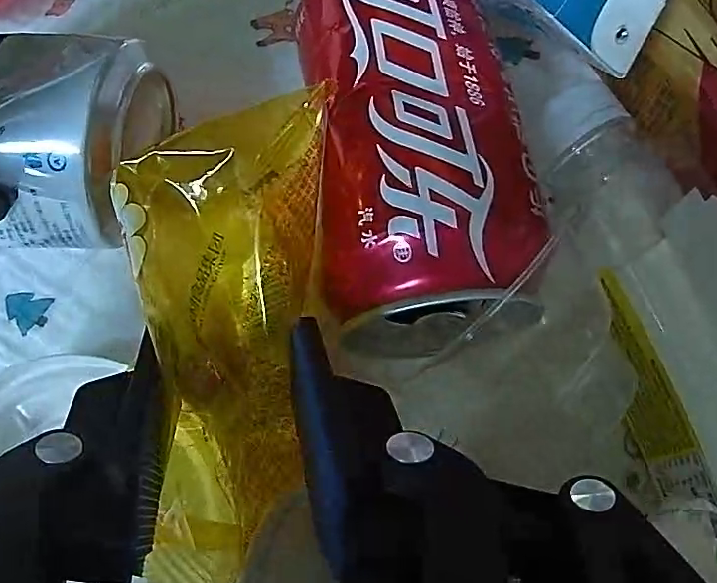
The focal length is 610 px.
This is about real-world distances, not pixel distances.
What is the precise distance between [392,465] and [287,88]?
17.3 cm

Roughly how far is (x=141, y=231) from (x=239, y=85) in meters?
0.120

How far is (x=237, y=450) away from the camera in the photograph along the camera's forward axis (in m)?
0.126

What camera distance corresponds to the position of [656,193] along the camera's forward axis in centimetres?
21.3

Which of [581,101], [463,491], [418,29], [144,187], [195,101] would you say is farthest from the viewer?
[195,101]

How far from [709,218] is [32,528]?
199 mm

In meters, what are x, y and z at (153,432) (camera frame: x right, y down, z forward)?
(-0.030, 0.022, 0.087)

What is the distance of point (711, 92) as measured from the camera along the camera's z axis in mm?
167

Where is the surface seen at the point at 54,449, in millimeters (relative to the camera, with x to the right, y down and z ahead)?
(-40, 23, 75)

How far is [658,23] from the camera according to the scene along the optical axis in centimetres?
17.1

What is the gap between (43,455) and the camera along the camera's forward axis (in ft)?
0.240

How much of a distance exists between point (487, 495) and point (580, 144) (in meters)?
0.133

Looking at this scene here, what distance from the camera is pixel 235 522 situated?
0.409ft

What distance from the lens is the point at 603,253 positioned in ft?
0.669

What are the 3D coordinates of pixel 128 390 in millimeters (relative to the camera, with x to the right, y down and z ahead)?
(-35, 17, 91)

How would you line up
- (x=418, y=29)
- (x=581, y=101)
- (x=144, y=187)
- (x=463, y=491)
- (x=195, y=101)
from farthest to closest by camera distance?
(x=195, y=101)
(x=581, y=101)
(x=418, y=29)
(x=144, y=187)
(x=463, y=491)

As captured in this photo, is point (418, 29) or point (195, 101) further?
point (195, 101)

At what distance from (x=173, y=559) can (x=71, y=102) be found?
0.119 meters

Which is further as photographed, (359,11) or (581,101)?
(581,101)

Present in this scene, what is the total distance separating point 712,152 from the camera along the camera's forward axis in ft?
0.572

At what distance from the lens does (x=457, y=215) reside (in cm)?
13.4

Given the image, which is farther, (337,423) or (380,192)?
(380,192)
